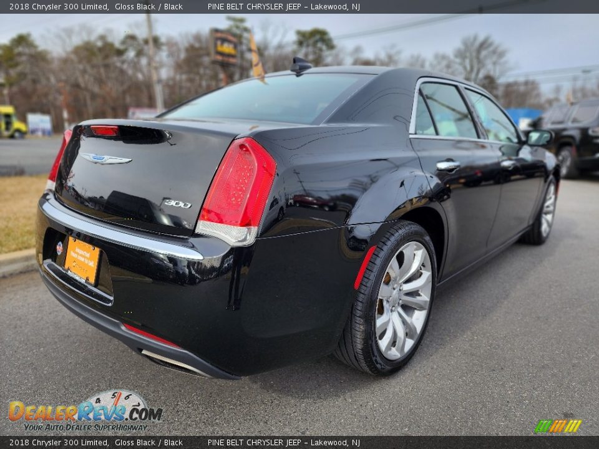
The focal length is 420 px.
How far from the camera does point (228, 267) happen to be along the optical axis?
4.77 feet

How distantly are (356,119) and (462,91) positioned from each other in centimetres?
142

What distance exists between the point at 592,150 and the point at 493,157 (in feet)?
27.6

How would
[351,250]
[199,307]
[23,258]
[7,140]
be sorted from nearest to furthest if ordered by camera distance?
[199,307] → [351,250] → [23,258] → [7,140]

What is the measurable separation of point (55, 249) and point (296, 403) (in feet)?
4.45

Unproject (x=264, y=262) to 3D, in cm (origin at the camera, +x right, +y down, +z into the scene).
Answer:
(-13, 14, 151)

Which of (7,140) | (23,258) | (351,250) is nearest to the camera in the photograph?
(351,250)

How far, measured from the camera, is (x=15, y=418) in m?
1.81

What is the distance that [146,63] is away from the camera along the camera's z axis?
66750 mm

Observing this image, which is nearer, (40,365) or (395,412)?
(395,412)

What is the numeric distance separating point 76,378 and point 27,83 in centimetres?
8368

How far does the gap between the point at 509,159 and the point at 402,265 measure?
1779 mm

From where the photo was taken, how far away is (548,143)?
3.98 m

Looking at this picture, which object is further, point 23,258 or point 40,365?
point 23,258

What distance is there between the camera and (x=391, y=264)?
2051 mm

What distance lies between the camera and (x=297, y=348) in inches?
68.0

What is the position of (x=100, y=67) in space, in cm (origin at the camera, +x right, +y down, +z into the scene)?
(-3085, -2438, 6500)

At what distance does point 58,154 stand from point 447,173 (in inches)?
86.6

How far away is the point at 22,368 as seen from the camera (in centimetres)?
217

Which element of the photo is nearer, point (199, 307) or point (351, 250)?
point (199, 307)

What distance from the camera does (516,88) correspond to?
54750 mm

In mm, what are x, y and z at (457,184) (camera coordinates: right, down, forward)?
(938, -239, 2492)

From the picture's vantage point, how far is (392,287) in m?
2.10
